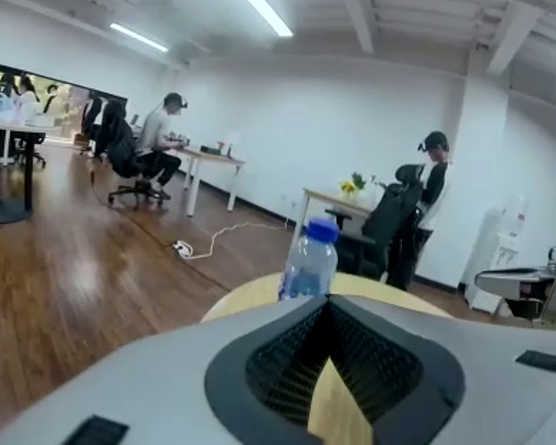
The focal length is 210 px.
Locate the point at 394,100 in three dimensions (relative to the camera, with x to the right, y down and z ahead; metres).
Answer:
(1.392, -1.493, 2.116)

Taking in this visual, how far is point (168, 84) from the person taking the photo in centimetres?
447.6

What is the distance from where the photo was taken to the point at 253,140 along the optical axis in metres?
3.383

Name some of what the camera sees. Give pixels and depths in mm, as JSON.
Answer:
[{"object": "bottle", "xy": [310, 260], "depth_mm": 267}]

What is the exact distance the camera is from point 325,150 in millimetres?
2744

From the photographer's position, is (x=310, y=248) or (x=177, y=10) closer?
(x=310, y=248)

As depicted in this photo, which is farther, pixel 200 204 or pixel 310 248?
pixel 200 204

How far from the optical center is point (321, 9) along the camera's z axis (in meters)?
1.849

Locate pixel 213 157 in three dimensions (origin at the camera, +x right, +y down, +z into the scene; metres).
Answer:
(-0.781, -0.737, 2.494)

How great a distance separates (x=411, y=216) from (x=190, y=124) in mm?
4428

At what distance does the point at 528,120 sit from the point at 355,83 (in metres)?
2.279

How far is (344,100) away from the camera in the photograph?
246.6 centimetres

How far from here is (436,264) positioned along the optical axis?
211.2cm

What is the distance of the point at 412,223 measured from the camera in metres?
1.344

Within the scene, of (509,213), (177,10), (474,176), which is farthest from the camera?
(177,10)

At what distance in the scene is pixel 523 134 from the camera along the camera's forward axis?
4.332ft

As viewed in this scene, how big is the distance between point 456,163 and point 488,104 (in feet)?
2.629

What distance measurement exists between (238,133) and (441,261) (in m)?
3.560
